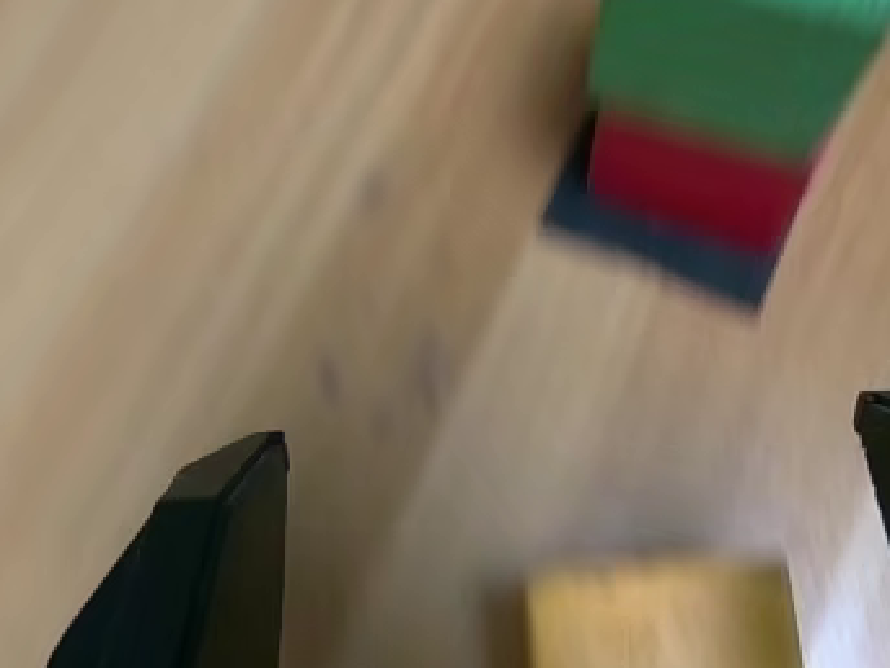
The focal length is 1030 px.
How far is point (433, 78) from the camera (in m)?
0.23
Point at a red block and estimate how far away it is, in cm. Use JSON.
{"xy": [741, 200], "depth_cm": 19.6}
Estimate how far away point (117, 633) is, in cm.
8.3
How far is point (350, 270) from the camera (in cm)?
21.5
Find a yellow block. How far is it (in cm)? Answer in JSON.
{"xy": [666, 661], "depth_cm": 15.4}
